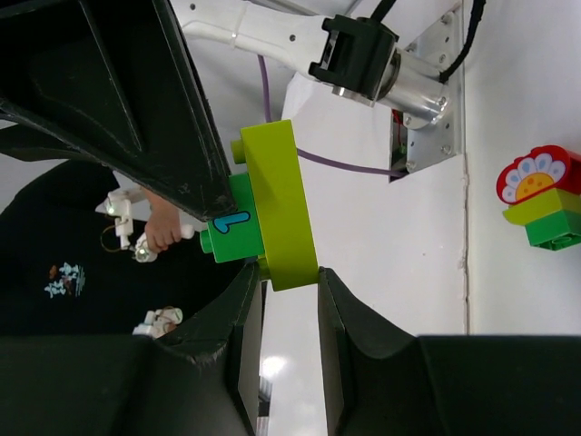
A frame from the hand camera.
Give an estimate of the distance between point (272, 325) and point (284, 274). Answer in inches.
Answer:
28.6 inches
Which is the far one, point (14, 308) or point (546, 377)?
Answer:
Point (14, 308)
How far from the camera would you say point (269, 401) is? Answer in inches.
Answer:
30.4 inches
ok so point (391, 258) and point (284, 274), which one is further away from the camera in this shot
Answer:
Point (391, 258)
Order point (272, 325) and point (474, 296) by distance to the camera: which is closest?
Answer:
Point (474, 296)
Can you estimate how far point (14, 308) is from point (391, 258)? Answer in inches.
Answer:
36.9 inches
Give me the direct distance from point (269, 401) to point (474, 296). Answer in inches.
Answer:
22.6 inches
